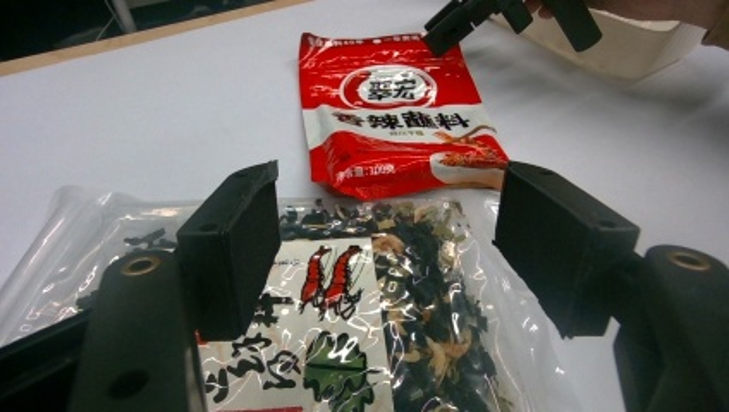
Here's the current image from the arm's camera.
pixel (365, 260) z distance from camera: 7.4 inches
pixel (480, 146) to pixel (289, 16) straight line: 12.2 inches
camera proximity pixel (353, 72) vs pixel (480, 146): pixel (480, 146)
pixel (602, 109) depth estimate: 13.2 inches
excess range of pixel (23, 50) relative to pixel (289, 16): 45.8 inches
